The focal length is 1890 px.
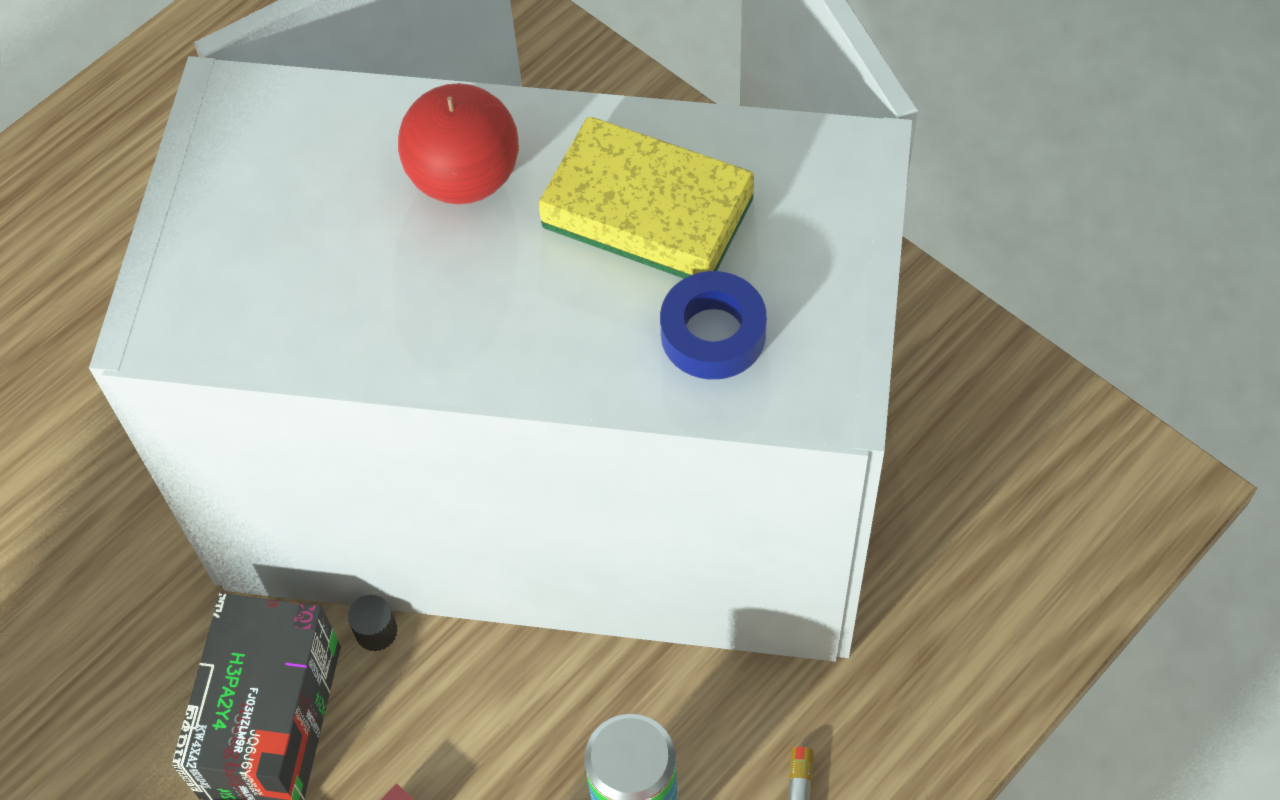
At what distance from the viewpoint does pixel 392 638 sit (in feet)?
4.187

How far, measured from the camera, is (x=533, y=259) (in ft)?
3.503

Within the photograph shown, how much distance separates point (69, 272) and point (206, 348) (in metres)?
0.439

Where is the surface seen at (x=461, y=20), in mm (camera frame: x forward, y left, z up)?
(1260, 119, 253)

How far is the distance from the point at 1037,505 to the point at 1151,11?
119.7 centimetres

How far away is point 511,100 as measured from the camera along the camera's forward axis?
1.123 m

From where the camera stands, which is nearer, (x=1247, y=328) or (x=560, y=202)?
(x=560, y=202)

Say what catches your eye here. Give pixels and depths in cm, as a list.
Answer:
- box (258, 700): 118.6 cm
- cap (372, 622): 125.6 cm

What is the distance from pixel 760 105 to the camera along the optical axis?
1355 mm

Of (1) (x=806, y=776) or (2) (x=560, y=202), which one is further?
(1) (x=806, y=776)

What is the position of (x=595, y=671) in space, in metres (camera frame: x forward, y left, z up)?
(1.265, 0.030, -0.182)

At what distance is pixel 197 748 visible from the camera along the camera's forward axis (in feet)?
3.845

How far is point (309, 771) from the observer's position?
123.3 centimetres

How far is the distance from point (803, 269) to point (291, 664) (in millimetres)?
418

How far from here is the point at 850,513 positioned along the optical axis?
106.3 centimetres

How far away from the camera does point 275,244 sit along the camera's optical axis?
42.47 inches

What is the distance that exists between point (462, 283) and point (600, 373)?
0.098 m

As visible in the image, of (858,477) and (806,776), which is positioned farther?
(806,776)
